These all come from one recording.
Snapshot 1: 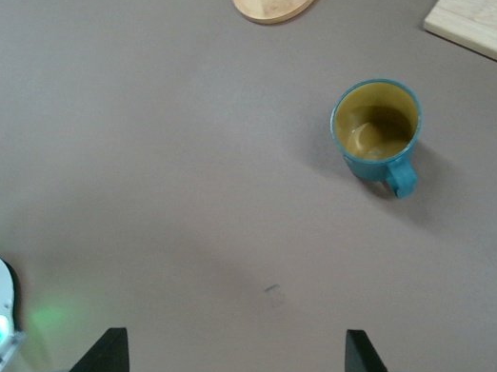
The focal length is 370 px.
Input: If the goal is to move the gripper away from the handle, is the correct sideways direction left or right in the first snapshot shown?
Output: left
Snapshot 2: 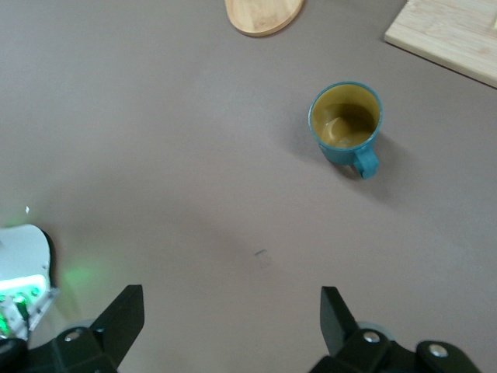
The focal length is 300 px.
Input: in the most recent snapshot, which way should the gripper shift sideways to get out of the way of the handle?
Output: left
